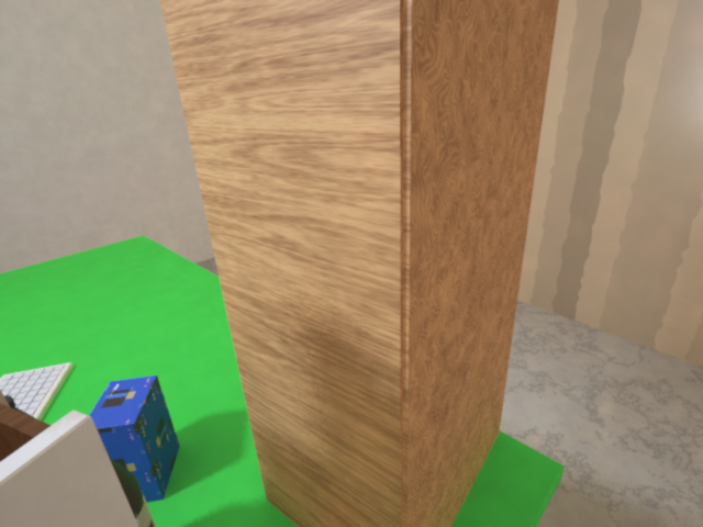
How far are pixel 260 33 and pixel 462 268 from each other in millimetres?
236

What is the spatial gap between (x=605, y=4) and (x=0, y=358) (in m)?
2.343

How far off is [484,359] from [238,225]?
0.321 m

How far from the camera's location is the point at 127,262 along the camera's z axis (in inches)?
55.45

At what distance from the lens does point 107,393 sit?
555mm

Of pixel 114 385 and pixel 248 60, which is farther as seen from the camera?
pixel 114 385

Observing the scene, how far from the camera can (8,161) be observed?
2203mm

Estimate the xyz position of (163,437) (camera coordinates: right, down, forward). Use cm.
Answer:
(-28.4, 26.2, 58.4)

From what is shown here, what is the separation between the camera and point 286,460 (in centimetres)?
46.8

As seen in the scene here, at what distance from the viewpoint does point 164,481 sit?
57.1 cm

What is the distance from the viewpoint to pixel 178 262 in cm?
138.3

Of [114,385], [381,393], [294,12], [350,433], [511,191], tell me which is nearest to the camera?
[294,12]

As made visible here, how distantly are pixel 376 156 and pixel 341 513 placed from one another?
15.47 inches

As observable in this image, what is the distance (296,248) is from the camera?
315 mm

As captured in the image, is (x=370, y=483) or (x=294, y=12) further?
(x=370, y=483)

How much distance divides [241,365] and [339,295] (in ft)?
0.697

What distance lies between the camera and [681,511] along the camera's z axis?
114.1 centimetres

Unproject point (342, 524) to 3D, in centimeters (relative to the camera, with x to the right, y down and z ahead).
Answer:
(-1.1, 29.4, 43.6)

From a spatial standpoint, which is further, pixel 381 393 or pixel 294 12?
pixel 381 393

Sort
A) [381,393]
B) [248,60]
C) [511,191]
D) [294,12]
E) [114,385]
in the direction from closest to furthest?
[294,12], [248,60], [381,393], [511,191], [114,385]

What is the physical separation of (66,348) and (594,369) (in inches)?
76.57

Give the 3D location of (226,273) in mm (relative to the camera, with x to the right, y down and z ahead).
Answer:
(-128, 11, 398)

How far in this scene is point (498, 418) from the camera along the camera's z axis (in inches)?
23.80
